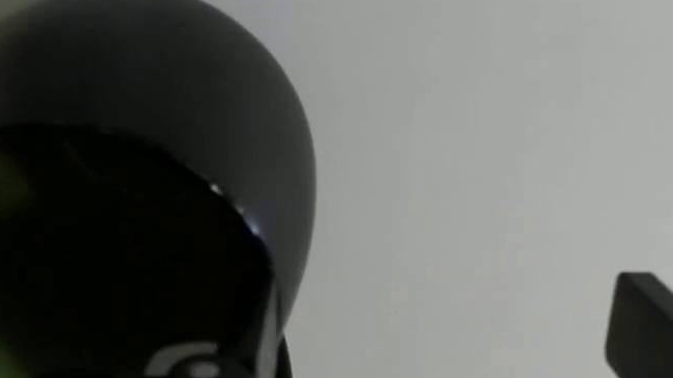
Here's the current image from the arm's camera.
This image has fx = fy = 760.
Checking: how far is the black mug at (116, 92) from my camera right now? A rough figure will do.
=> about 6 inches
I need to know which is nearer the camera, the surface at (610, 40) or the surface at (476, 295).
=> the surface at (610, 40)
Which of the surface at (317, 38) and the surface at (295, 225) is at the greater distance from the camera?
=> the surface at (317, 38)
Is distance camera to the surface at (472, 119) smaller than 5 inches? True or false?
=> false
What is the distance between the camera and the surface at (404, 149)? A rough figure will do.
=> about 10 inches
